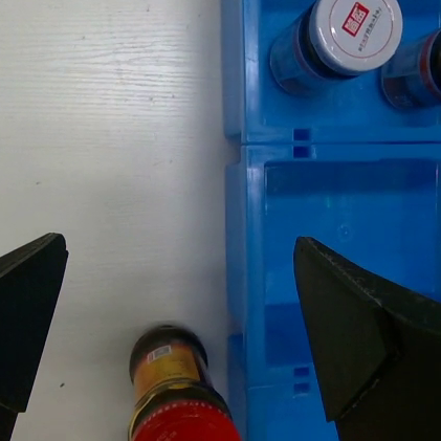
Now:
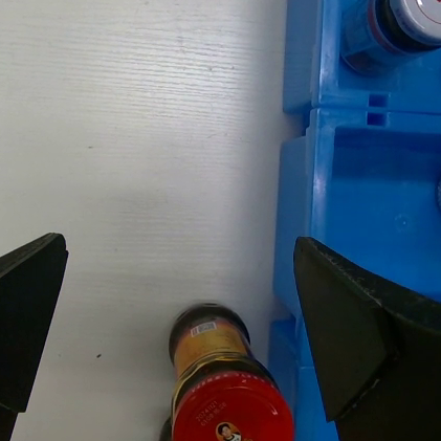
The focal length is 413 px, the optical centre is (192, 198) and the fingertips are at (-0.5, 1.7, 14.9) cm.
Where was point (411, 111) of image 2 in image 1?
[334, 142]
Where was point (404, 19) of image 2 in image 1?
[324, 54]
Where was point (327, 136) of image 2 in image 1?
[257, 170]
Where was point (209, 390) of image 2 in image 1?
[161, 421]
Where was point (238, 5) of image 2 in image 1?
[174, 35]
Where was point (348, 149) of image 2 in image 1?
[282, 173]
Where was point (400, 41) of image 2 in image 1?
[324, 70]
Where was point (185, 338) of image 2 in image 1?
[142, 364]
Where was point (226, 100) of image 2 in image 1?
[169, 128]
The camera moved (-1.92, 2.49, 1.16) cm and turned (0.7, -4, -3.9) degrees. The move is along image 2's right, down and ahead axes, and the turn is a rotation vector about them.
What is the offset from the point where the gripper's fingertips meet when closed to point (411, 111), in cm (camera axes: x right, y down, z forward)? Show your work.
Match in image 1: (334, 142)
Lens distortion: small
Without the rotation = (334, 142) rotated by (-0.7, 4, 3.9) degrees = (370, 157)
Disparity in y = 157 - 111 = 46 px
Pixels from centre = 157 - 198 = -41 px
Depth = (focal length * move down - pixels from centre * move ahead) / disparity = (413 * 2.49 - (-41) * 1.16) / 46 = (1028.37 - (-47.56)) / 46 = 1075.93 / 46 = 23.4 cm
Right of the camera = (x - centre x) * depth / focal length = (411 - 192) * 23.4 / 413 = 12.4 cm
Down from the camera = (y - centre y) * depth / focal length = (111 - 198) * 23.4 / 413 = -4.9 cm
From the fingertips = (right, down, depth) - fingertips = (12.4, -4.9, 23.4) - (-0.5, 1.7, 14.9) = (12.9, -6.6, 8.5) cm
Is that point where the fingertips would close? no
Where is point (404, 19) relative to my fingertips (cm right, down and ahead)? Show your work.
Match in image 1: (324, 54)
Lens distortion: small
Without the rotation = (324, 54) rotated by (-0.7, 4, 3.9) degrees = (366, 66)
Disparity in y = 66 - 19 = 47 px
Pixels from centre = 66 - 198 = -132 px
Depth = (focal length * move down - pixels from centre * move ahead) / disparity = (413 * 2.49 - (-132) * 1.16) / 47 = (1028.37 - (-153.12)) / 47 = 1181.49 / 47 = 25.1 cm
Right of the camera ≈ 13.1 cm
Down from the camera ≈ -11.1 cm
From the fingertips = (right, down, depth) - fingertips = (13.1, -11.1, 25.1) - (-0.5, 1.7, 14.9) = (13.6, -12.8, 10.2) cm
Is that point where the fingertips would close? no
